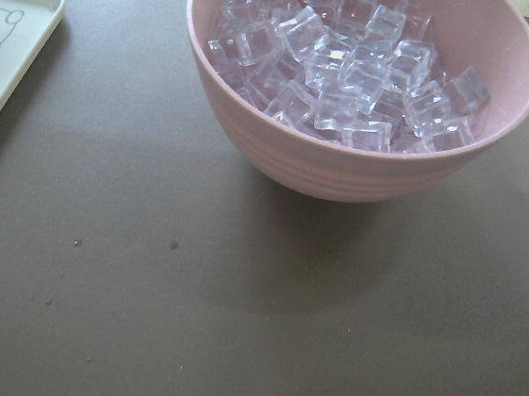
- the ice at (303,33) aperture needed (inches): 1
